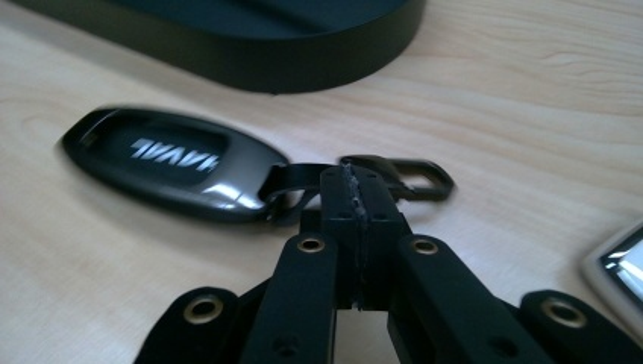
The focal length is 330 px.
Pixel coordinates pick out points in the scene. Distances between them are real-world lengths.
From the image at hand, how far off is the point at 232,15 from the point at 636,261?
201 mm

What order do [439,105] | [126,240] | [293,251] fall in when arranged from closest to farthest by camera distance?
[293,251] < [126,240] < [439,105]

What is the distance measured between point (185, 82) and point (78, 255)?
87 mm

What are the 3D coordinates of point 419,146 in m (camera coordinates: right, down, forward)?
(0.041, -0.015, 0.137)

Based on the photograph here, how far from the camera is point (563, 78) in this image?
15.4cm

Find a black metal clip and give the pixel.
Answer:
[410, 178]

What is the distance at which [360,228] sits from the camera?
0.252 feet

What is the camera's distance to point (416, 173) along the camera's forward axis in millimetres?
128

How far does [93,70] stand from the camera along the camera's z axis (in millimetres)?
163

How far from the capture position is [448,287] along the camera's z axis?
0.06 metres

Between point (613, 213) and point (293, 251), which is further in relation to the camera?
point (613, 213)

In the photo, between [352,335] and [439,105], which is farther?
[439,105]

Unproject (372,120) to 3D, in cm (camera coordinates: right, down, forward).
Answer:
(2.2, -2.7, 14.4)

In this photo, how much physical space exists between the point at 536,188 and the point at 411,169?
49 mm

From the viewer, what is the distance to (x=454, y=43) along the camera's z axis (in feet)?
0.55

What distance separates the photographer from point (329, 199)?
8.4 cm

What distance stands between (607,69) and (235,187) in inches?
7.12

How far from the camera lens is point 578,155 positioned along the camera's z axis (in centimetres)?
13.3

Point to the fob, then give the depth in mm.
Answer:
[172,161], 118 mm
